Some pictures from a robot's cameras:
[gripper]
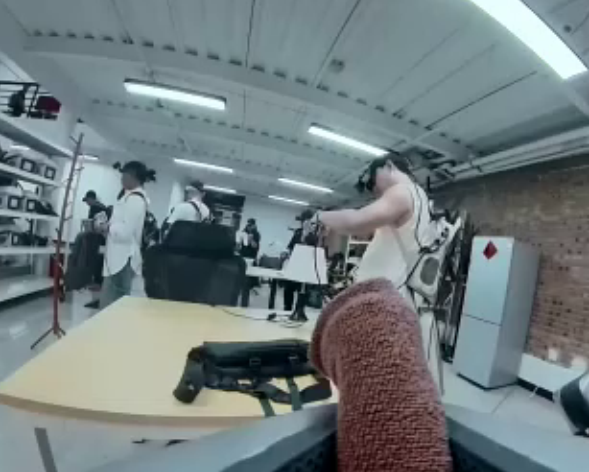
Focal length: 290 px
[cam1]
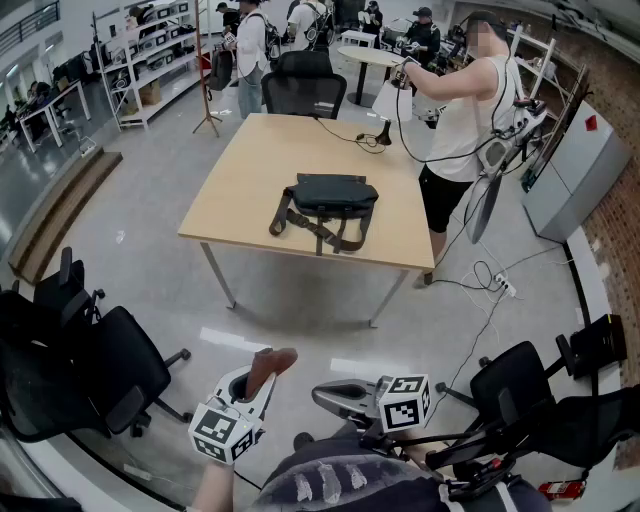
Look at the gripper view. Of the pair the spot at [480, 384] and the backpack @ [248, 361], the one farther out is the spot at [480, 384].
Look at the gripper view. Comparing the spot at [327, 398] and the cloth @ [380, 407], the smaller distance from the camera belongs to the cloth @ [380, 407].
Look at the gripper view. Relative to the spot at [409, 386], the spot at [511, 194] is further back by 2.8 meters.
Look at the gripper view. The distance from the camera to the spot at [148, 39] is 2.8 meters.
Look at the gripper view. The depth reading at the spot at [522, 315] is 2.2 meters.
